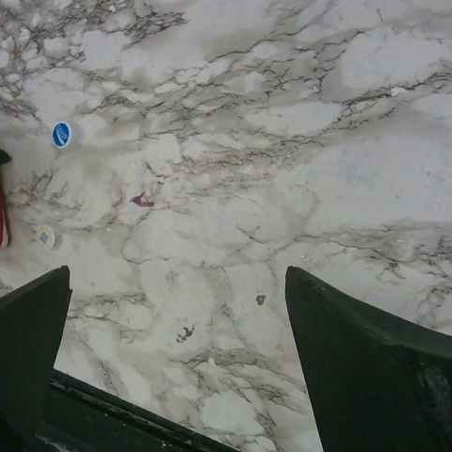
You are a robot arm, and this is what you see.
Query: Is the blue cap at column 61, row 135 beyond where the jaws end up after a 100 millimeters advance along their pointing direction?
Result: Yes
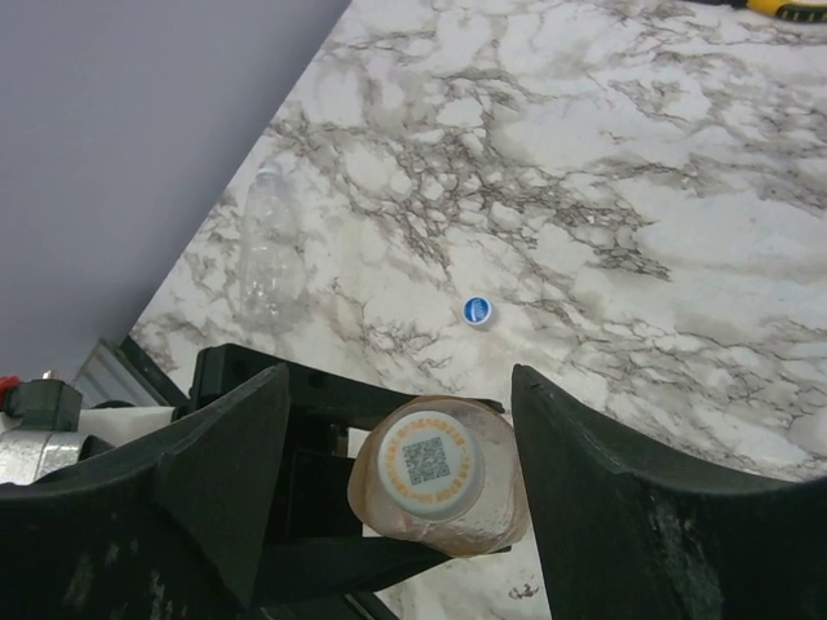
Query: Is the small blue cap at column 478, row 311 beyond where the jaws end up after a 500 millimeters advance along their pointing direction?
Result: No
